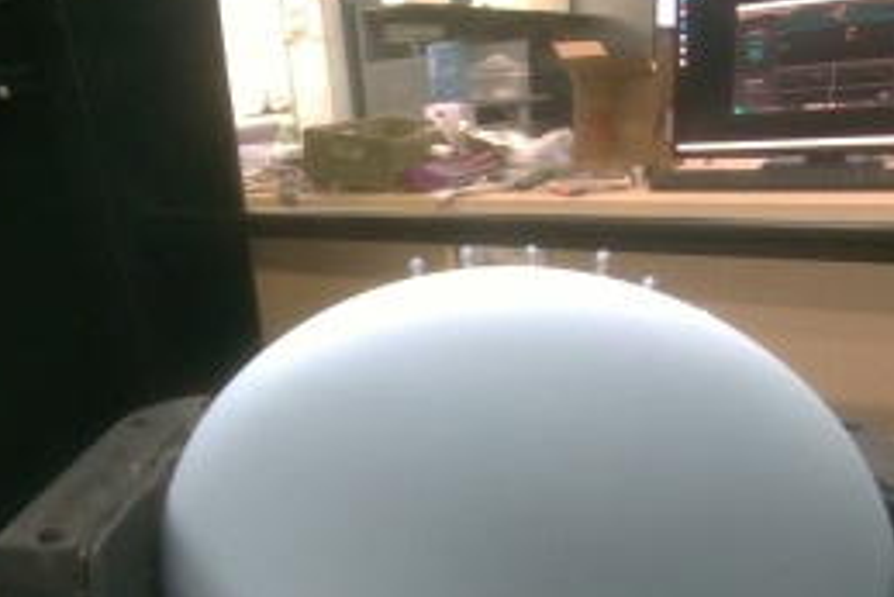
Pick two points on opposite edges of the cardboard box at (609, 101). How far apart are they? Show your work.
Physical size ≈ 17.3 cm
Endpoints: (573, 108), (658, 94)
Size in pixels = √((658 − 573)² + (108 − 94)²) = 86 px
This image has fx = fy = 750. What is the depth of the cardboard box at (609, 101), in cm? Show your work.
Distance from the camera = focal length × physical size ÷ size in pixels = 750 × 17.3 ÷ 86 = 150.9 cm
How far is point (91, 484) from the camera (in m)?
0.079
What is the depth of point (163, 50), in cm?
117.1
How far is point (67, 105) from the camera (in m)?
1.205
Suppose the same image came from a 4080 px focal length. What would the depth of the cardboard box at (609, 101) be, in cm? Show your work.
Distance from the camera = focal length × physical size ÷ size in pixels = 4080 × 17.3 ÷ 86 = 820.7 cm
